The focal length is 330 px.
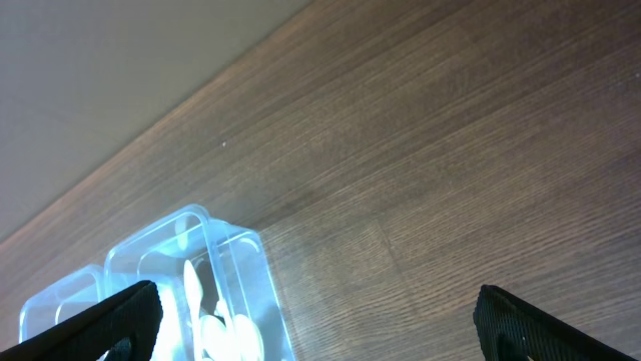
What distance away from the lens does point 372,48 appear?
1.204 feet

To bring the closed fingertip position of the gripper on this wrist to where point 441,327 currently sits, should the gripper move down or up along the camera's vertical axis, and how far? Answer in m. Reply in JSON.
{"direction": "down", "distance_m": 0.092}

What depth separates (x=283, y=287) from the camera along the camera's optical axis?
34.1cm

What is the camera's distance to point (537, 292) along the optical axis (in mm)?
256

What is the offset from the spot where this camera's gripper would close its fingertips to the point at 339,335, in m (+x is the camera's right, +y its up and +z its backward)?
(0.021, -0.113, -0.213)

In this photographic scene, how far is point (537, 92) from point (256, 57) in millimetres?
324

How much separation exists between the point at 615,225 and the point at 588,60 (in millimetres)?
143

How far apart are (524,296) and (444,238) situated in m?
0.07

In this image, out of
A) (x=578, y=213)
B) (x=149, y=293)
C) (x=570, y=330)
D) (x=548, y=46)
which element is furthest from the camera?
(x=548, y=46)

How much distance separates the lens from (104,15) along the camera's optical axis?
330 millimetres

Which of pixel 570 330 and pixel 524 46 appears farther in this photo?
pixel 524 46

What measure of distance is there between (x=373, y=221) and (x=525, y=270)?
0.435ft

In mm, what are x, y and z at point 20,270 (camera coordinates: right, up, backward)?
(-487, -149, -527)

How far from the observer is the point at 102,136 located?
47.0cm

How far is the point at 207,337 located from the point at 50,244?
35.0 cm

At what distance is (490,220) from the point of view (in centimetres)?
28.1

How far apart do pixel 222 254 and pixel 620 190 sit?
37.8cm

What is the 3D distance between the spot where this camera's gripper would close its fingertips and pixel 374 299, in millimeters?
228

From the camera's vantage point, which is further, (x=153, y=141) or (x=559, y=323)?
(x=153, y=141)

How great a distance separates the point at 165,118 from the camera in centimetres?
47.6

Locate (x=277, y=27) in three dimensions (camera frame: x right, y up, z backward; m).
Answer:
(-0.052, 0.200, -0.428)

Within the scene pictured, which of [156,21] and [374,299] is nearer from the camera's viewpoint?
[374,299]

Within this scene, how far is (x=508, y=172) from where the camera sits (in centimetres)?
28.4

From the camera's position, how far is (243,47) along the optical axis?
43.5 cm

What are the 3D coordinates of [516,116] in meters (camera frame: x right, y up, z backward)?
(0.180, 0.057, -0.292)

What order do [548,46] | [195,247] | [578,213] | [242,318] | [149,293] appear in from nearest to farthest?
[149,293] → [578,213] → [548,46] → [242,318] → [195,247]

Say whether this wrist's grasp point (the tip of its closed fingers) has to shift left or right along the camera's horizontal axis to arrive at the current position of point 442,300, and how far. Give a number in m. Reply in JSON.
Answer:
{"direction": "right", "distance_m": 0.108}
